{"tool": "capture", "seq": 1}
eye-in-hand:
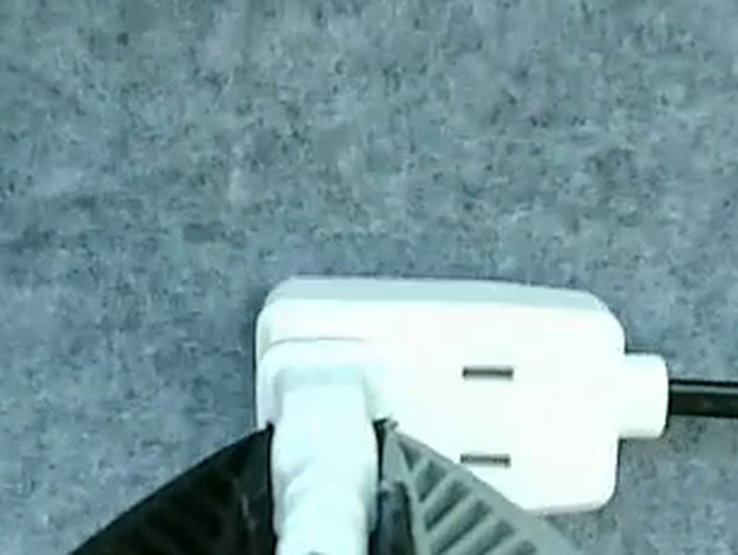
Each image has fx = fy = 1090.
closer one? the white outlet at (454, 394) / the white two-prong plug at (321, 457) white two-prong plug
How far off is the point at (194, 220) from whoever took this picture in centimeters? 16.0
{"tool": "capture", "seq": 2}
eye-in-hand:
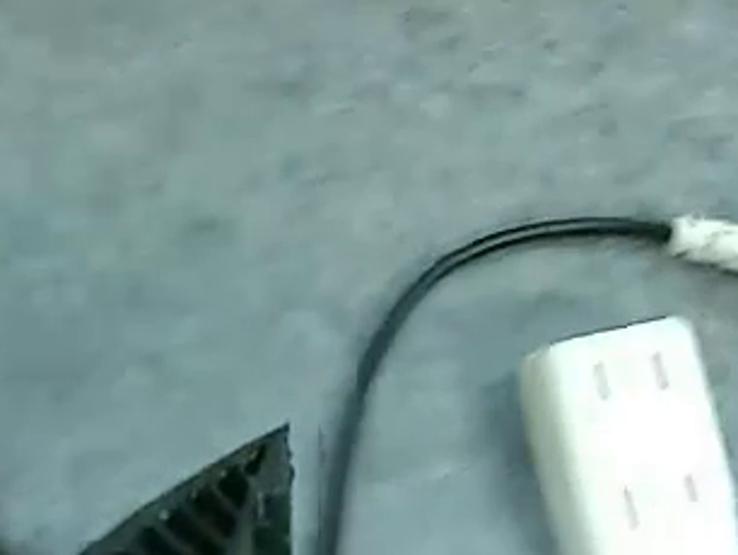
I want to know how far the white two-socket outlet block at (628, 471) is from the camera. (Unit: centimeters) 20.3
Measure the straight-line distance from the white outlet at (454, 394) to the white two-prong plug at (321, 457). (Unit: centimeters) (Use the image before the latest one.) 2.8
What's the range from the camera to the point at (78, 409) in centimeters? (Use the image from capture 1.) 16.5
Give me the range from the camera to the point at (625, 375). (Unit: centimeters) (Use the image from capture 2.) 20.7
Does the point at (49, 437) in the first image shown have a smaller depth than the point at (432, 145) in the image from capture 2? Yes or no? Yes.
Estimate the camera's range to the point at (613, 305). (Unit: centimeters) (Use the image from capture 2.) 23.2
